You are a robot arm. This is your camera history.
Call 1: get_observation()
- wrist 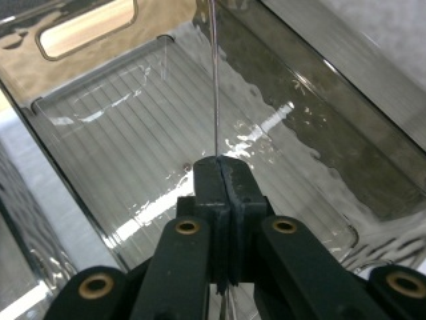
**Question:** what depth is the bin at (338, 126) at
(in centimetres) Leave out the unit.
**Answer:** 20.7

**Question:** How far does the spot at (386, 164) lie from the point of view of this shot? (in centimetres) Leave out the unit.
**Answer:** 19.5

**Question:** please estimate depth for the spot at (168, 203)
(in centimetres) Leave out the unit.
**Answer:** 21.9

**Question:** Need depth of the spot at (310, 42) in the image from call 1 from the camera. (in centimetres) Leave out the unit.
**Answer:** 31.2

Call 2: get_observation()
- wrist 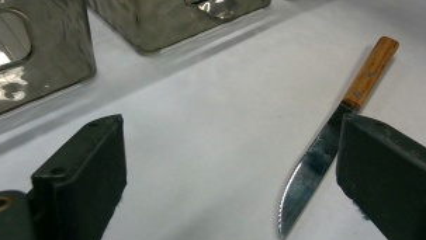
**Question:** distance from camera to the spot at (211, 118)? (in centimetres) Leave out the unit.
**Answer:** 18.8

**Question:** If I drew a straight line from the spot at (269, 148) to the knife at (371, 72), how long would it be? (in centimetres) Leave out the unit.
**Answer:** 10.9

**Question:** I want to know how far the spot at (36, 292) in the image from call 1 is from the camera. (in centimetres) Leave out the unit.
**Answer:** 18.3

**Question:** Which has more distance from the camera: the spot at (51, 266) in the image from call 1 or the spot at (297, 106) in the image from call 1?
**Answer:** spot at (297, 106) in the image from call 1

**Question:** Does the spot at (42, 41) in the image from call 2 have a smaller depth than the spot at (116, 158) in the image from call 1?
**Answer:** yes

